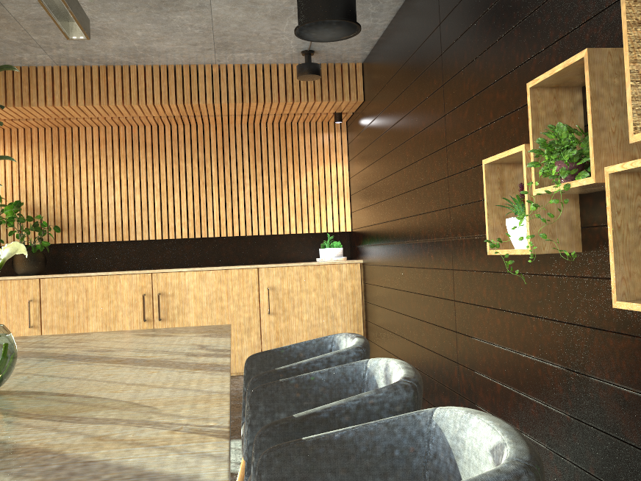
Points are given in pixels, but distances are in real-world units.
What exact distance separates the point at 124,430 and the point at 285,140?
702 centimetres

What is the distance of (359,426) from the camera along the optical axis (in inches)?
73.8

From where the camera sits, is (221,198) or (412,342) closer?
(412,342)

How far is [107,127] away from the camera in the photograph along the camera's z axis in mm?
8032

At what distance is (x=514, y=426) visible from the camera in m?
3.72

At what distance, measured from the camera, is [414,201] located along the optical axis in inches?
217

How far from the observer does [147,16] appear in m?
5.61

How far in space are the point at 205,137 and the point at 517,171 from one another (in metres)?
5.48

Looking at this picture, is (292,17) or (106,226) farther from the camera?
(106,226)

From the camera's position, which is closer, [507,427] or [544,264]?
[507,427]

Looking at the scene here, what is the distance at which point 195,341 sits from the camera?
3545 mm

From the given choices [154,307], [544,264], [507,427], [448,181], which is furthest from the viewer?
[154,307]

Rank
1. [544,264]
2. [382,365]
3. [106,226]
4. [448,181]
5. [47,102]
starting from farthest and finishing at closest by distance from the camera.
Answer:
[106,226]
[47,102]
[448,181]
[544,264]
[382,365]

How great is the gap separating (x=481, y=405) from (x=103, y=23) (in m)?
4.46

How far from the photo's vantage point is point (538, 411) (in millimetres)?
3422

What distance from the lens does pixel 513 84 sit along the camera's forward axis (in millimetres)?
3532

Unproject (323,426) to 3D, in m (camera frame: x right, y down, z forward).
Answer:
(0.01, 0.61, 2.15)

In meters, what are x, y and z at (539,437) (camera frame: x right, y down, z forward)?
(1.14, 1.03, 3.42)

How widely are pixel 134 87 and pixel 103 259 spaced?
2360mm

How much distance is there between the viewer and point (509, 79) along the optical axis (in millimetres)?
3574

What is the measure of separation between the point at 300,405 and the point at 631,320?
1371mm

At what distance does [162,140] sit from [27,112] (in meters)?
1.62

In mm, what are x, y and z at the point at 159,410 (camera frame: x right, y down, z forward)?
(-482, 510, 1954)
